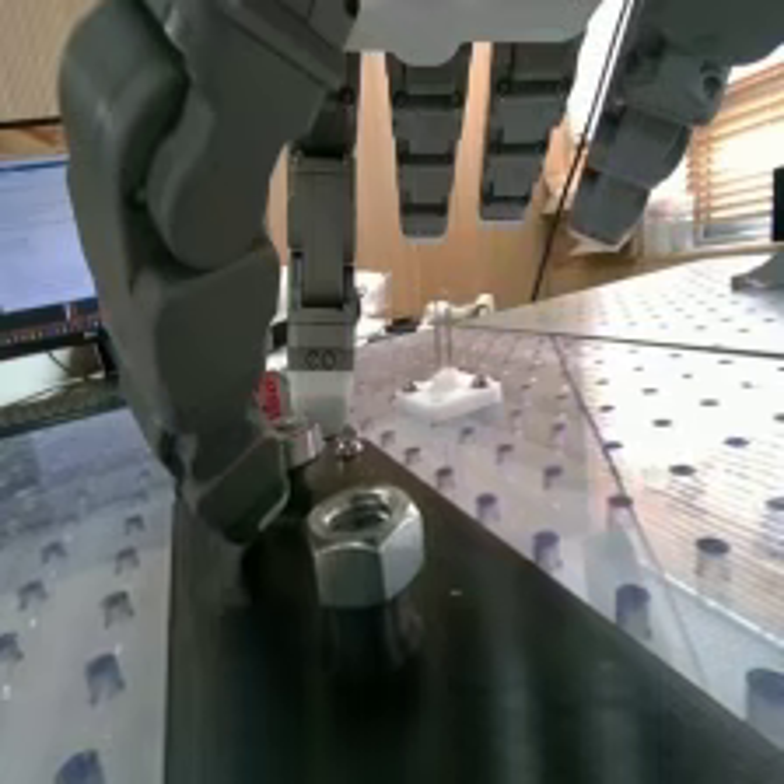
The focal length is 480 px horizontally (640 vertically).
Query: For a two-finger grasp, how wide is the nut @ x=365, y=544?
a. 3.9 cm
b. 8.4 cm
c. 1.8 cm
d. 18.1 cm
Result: c
